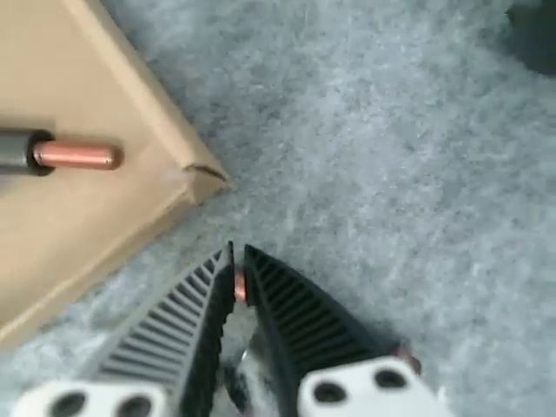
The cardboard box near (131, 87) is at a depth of 4.3 inches.
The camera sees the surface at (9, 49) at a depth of 6.0 inches.
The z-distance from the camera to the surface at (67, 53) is 5.8 inches.
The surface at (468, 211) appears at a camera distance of 5.1 inches.
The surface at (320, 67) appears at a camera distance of 5.4 inches.
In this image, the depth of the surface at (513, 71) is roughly 5.0 inches.
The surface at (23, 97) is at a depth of 5.9 inches.
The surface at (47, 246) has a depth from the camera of 5.9 inches.
